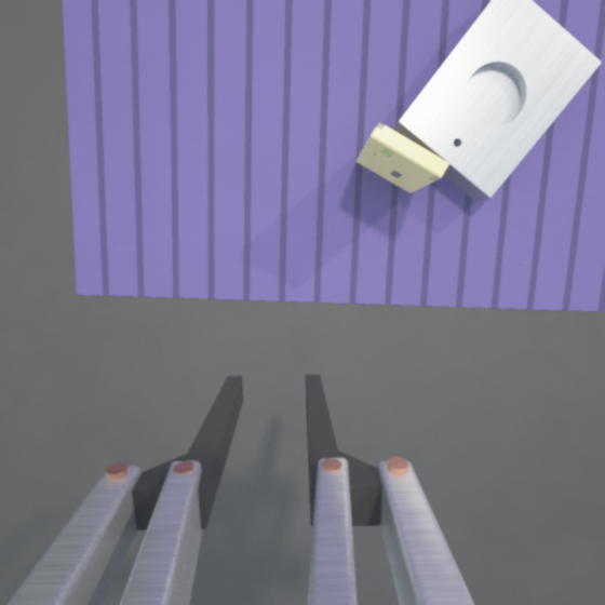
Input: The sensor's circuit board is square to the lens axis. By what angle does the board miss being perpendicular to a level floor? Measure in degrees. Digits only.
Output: 82
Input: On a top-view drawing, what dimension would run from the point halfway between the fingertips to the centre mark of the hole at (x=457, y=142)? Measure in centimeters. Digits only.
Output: 14.1
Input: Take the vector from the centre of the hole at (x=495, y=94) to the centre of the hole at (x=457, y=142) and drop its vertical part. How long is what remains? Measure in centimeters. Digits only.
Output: 3.0
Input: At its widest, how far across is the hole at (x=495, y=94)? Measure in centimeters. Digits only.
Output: 3.2
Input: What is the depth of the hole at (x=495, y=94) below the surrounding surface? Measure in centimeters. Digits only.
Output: 0.6
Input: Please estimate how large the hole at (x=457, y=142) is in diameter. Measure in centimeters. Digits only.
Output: 0.5
